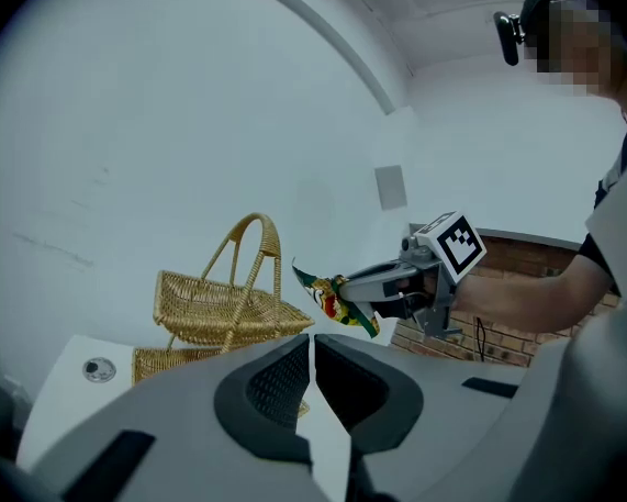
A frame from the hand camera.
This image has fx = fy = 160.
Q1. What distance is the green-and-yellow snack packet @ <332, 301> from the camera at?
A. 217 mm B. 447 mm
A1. A. 217 mm

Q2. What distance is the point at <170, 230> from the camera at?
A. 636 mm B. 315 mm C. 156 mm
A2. B. 315 mm

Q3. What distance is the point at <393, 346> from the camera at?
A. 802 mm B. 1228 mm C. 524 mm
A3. A. 802 mm

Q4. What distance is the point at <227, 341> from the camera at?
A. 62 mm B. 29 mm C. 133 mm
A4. C. 133 mm

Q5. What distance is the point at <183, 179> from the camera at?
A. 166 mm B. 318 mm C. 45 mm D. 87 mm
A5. B. 318 mm

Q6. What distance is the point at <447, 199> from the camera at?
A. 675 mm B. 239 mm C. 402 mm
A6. A. 675 mm

